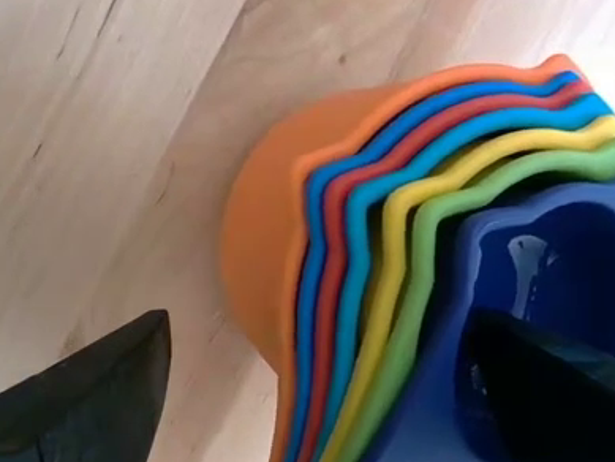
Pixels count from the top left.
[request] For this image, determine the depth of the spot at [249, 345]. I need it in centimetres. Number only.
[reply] 14.3
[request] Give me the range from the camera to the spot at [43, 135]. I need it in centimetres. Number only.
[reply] 10.9
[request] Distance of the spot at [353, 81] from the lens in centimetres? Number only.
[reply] 14.1
